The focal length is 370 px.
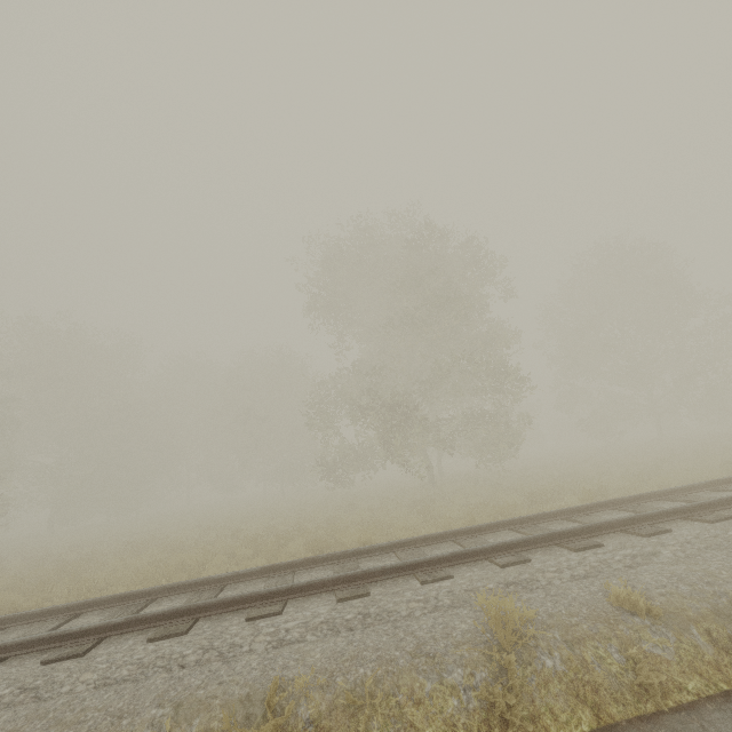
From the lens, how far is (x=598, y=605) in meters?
4.21

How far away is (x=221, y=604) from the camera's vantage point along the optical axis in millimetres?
5285

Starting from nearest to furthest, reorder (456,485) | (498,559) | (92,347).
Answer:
(498,559)
(456,485)
(92,347)

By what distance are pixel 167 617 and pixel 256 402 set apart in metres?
30.3

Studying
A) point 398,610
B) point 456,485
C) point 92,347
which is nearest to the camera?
point 398,610

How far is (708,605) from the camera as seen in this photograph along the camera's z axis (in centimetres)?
405

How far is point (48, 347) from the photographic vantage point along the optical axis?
31359 millimetres

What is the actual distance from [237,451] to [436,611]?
34382 mm

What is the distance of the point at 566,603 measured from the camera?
14.2ft

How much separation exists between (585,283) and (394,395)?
81.3 ft

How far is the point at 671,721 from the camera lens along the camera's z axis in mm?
3168

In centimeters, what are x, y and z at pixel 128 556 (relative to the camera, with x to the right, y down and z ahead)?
(-868, 697, 1339)

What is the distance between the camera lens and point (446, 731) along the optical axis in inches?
126

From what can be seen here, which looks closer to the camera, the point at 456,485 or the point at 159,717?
the point at 159,717

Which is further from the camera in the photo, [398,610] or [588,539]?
[588,539]

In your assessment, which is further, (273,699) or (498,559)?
(498,559)

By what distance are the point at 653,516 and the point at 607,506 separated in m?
1.58

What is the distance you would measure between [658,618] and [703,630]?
42cm

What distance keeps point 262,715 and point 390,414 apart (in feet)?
45.4

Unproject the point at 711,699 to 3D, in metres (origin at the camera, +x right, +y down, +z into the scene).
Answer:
(3.13, 3.01, 3.31)

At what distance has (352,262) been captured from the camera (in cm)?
2231
